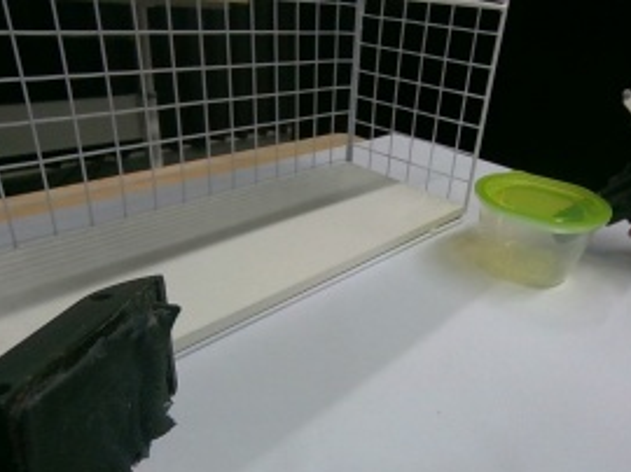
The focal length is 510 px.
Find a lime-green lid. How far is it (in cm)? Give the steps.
Pixel: (548, 202)
Endpoints: (480, 180), (604, 221)
Size in the image = √((604 − 480)² + (221 − 180)²) = 131 px
Actual size ≈ 9.8 cm
Distance = focal length × actual size ÷ size in the image = 510 × 9.8 ÷ 131 = 38.2 cm
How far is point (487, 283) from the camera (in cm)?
39.2
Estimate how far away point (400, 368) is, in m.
0.29
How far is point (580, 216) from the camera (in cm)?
37.8
